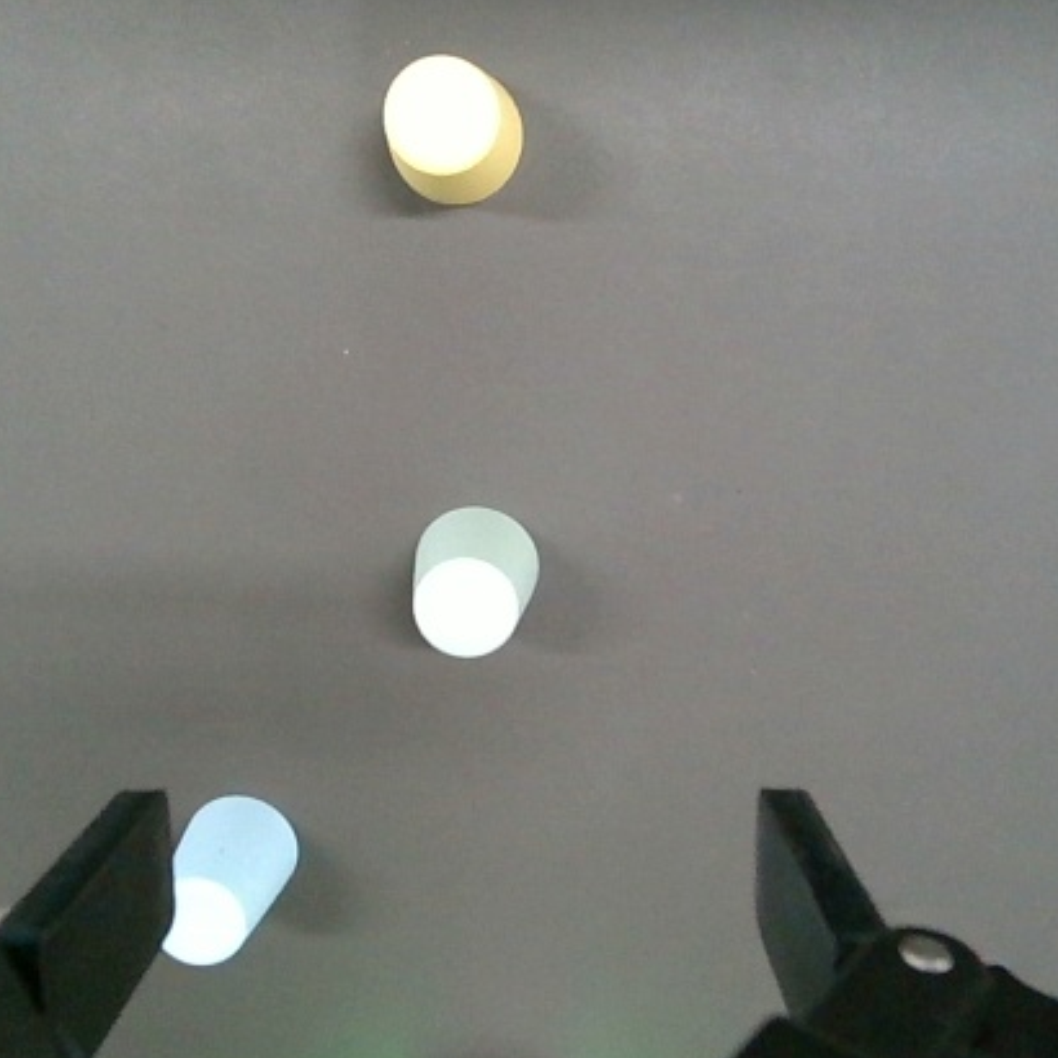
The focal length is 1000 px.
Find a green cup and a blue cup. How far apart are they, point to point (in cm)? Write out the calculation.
Green cup: pixel (470, 581), depth ≈ 52.8 cm
Blue cup: pixel (225, 881), depth ≈ 58.0 cm
Difference in the image plane ≈ 23.2 cm
Depth difference = 58.0 - 52.8 = 5.2 cm
Distance = √(difference in the image plane² + depth difference²) = √(23.2² + 5.2²) = 23.8 cm
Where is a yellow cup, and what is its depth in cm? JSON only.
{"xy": [455, 132], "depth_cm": 48.3}
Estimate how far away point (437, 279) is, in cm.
58.5
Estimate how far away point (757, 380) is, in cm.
59.0
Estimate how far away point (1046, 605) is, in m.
0.610
